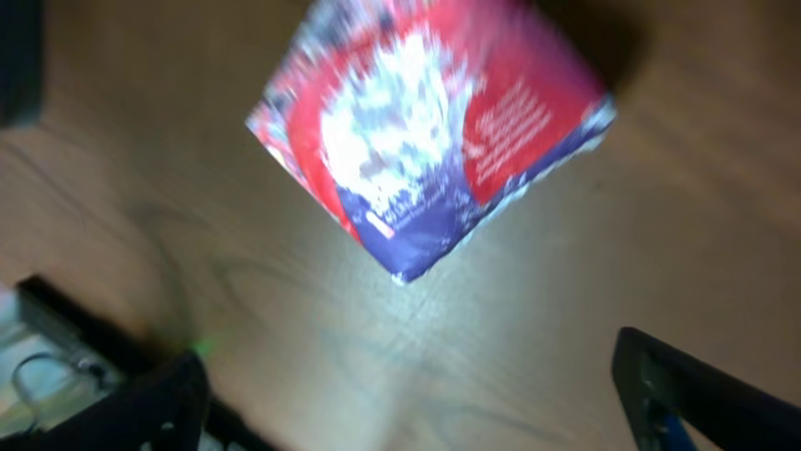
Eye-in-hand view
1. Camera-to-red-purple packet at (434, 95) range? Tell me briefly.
Depth: 168 mm.
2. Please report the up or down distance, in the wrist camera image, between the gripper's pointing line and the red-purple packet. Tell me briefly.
That's 49 mm up, gripper frame.
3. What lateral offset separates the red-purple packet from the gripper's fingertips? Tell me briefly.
Roughly 15 mm to the right for the red-purple packet.
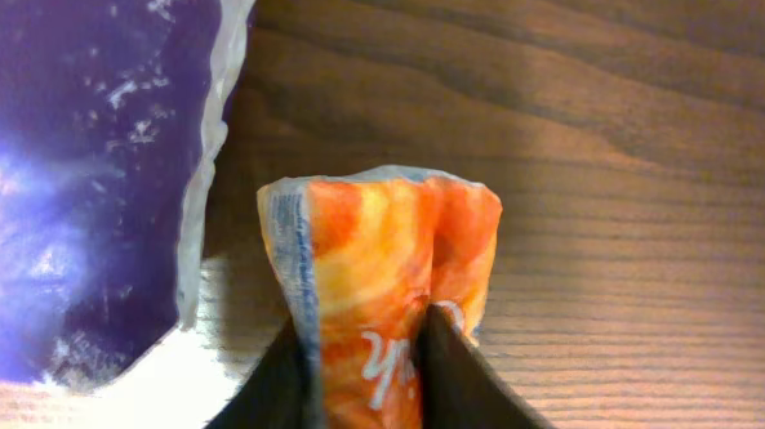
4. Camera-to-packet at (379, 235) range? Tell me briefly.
Depth: 74 mm.
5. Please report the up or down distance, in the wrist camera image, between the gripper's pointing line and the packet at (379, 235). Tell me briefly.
That's 34 mm up, gripper frame.
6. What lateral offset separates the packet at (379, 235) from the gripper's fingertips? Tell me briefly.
Roughly 4 mm to the right for the packet at (379, 235).
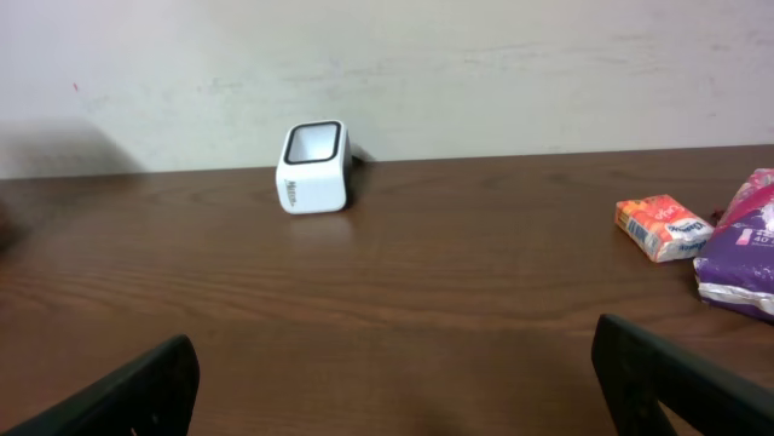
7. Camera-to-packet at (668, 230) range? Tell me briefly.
Depth: 350 mm.
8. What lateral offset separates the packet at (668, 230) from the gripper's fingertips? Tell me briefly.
Roughly 255 mm to the right for the packet at (668, 230).
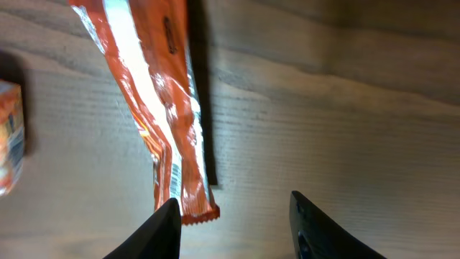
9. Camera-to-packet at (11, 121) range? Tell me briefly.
Depth: 129 mm.
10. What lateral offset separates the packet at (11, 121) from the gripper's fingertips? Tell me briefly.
Roughly 121 mm to the left for the packet at (11, 121).
